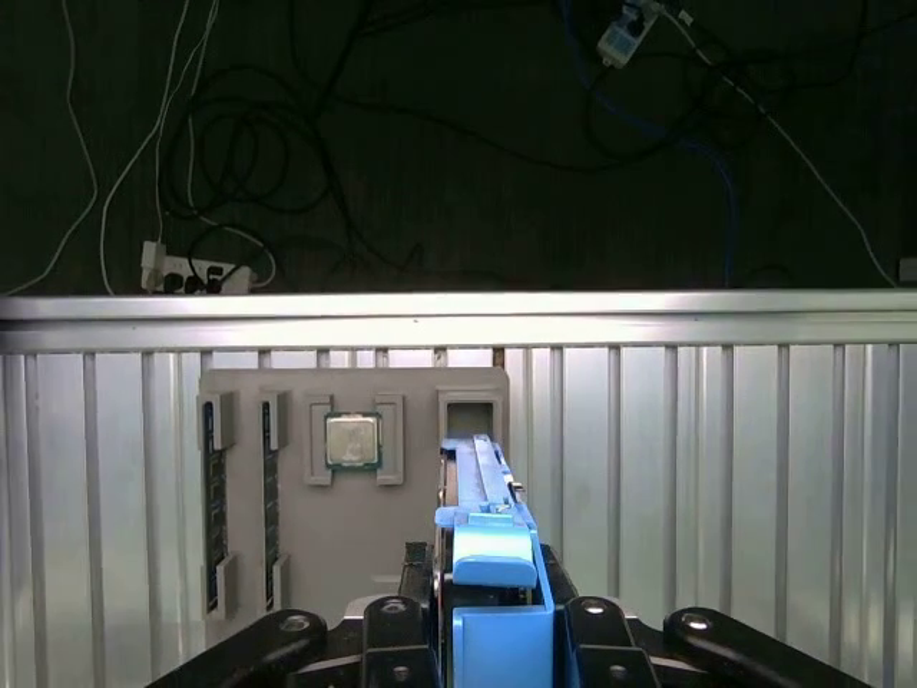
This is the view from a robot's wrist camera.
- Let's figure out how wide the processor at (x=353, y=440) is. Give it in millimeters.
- 37 mm or so.
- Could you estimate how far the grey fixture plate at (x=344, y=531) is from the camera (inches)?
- Estimated at 15.1 in.
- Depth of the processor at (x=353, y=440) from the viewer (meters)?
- Approximately 0.369 m.
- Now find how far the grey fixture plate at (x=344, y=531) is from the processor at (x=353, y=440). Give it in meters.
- I'd say 0.065 m.
